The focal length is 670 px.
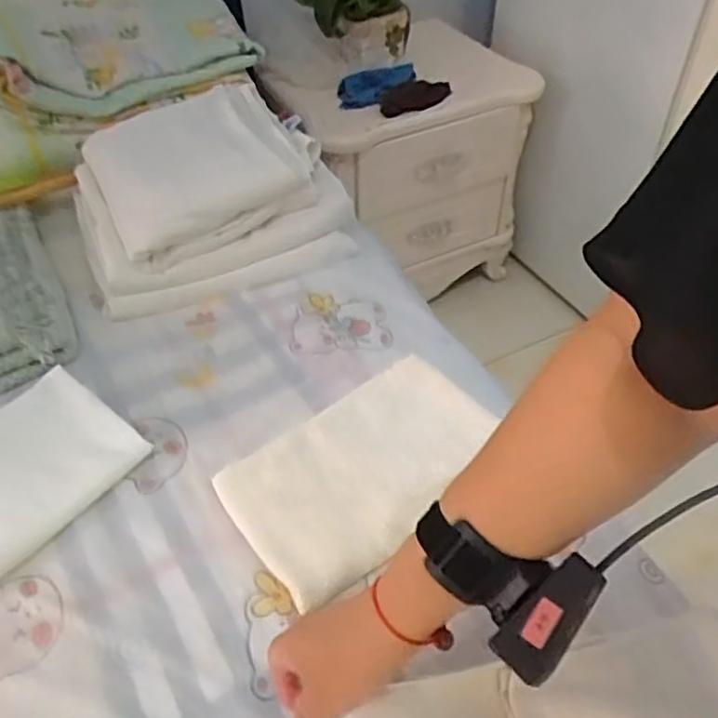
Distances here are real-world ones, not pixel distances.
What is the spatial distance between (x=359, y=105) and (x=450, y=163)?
7.59 inches

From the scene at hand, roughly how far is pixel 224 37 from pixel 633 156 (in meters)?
0.94

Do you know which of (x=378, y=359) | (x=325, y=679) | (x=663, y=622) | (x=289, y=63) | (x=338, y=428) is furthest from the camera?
(x=289, y=63)

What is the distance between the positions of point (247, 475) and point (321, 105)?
779mm

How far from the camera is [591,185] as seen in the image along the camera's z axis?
4.817ft

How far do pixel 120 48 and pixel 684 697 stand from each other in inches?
41.25

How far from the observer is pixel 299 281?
2.673 ft

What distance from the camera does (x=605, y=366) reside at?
1.098 ft

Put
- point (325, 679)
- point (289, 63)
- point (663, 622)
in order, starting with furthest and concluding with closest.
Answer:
point (289, 63) > point (663, 622) > point (325, 679)

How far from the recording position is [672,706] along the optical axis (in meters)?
0.46

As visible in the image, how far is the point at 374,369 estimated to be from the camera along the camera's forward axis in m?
0.73

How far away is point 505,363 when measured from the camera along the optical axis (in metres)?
1.43

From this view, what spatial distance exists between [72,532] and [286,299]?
1.130ft

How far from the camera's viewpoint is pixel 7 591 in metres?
0.56

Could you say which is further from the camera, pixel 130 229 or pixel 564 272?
pixel 564 272

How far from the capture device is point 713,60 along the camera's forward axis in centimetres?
98.4

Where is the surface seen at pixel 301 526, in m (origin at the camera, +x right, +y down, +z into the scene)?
(-0.050, 0.147, 0.589)

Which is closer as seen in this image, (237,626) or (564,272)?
(237,626)

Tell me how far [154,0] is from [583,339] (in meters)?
0.96

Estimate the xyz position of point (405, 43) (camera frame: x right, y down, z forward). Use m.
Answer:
(0.083, -0.567, 1.211)

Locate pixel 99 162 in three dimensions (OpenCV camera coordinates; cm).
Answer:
(-32.2, -24.5, 83.8)

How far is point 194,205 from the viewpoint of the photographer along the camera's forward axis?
0.76 metres

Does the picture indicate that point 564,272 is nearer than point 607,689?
No
